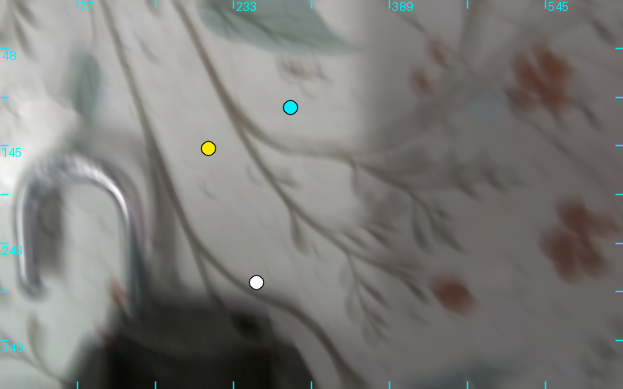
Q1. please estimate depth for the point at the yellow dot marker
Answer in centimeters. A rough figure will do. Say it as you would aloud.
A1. Nine centimetres.

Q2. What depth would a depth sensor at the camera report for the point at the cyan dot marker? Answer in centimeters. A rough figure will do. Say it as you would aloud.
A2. Nine centimetres.

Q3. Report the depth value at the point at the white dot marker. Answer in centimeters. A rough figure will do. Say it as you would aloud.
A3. Ten centimetres.

